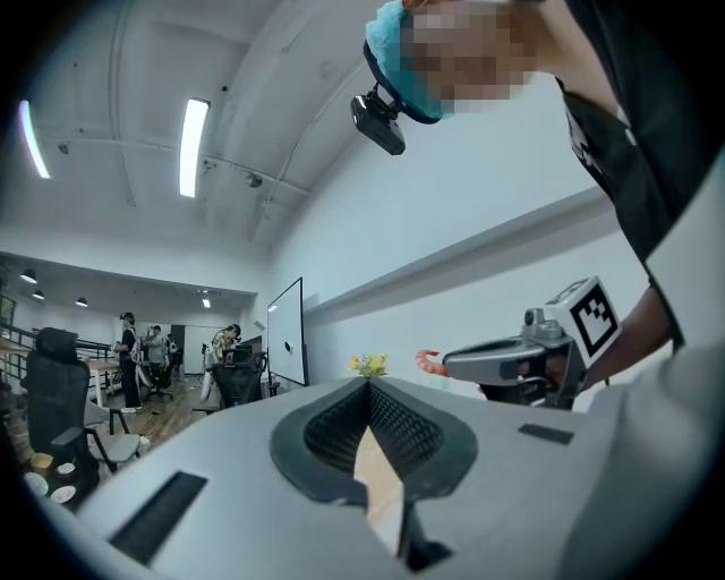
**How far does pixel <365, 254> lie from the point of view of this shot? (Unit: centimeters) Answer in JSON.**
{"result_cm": 111.2}

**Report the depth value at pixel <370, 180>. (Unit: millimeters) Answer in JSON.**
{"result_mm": 1169}

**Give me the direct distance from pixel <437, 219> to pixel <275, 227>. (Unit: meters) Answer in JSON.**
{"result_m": 2.707}

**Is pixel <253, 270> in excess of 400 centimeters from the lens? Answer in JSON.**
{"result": false}

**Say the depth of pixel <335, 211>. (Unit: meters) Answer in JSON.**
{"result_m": 1.456}

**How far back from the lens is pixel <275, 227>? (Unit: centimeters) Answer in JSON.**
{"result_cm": 259.9}

